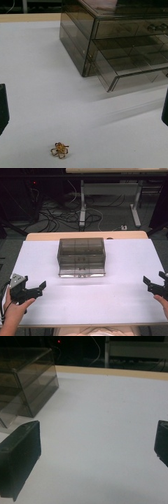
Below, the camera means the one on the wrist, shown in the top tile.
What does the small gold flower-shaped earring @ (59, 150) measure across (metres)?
0.016
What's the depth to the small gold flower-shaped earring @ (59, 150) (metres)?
0.180
